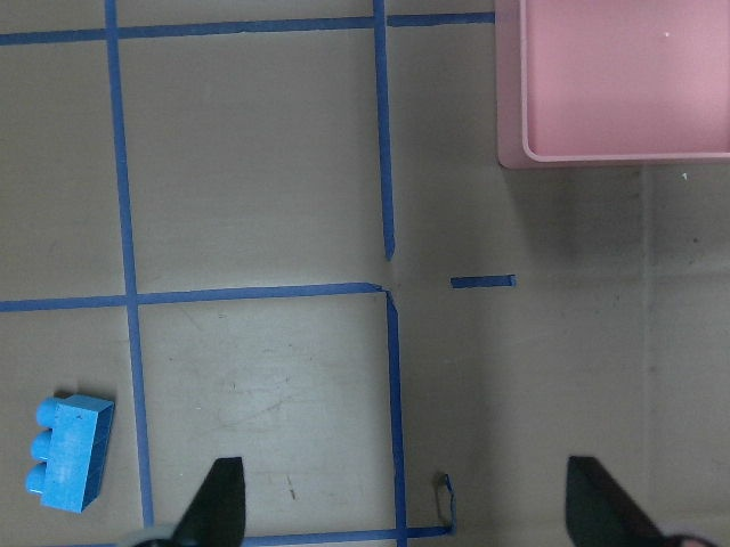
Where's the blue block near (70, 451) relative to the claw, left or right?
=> Looks like left.
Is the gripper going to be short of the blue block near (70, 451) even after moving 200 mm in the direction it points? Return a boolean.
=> true
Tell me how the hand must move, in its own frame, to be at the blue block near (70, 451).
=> It's 278 mm left, 133 mm down and 291 mm forward.
